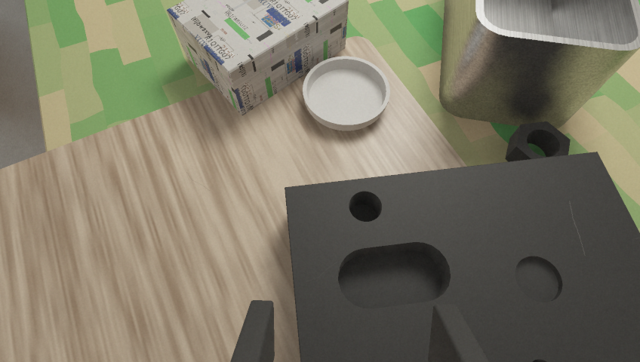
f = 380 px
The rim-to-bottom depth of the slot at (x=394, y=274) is 1.5 cm.
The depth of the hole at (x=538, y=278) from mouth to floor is 0.4 cm.
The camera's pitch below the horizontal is 64°.
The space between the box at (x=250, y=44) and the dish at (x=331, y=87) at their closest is 0.6 cm.
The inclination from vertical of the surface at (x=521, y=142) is 89°.
